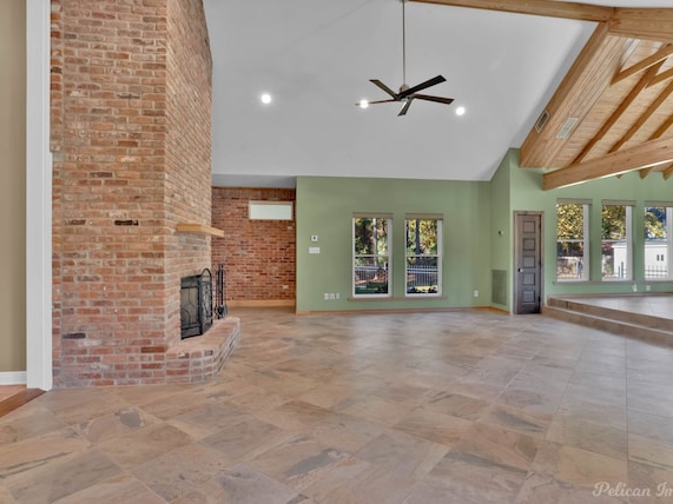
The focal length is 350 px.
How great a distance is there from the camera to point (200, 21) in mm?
4522

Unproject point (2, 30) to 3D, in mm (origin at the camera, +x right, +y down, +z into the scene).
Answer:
(-2905, -1938, 3129)

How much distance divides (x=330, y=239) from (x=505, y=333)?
358 centimetres

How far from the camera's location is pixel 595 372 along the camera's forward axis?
3.48m

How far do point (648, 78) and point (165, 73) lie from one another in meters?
7.19

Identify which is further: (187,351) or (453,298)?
(453,298)

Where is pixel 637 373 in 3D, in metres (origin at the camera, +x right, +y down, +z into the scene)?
(3.04, 1.23, 3.43)

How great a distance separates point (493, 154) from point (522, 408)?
18.4 feet

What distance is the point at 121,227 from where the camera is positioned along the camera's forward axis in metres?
3.18

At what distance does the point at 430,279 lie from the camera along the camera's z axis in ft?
24.6

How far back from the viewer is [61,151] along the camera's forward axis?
311cm

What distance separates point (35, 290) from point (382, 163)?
219 inches

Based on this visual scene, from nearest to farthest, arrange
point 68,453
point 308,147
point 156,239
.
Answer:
point 68,453 < point 156,239 < point 308,147

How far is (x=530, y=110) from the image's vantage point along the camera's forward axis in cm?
622

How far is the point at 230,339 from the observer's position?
13.3ft

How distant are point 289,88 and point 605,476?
572cm

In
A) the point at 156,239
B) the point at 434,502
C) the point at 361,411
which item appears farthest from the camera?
the point at 156,239

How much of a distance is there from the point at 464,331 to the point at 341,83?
4349 millimetres

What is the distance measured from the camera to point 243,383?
3.23 meters

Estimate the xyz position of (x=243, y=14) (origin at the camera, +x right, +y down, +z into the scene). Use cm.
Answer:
(-123, -314, 465)

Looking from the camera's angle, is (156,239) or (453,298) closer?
(156,239)

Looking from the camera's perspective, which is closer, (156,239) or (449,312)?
(156,239)

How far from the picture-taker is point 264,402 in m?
2.82
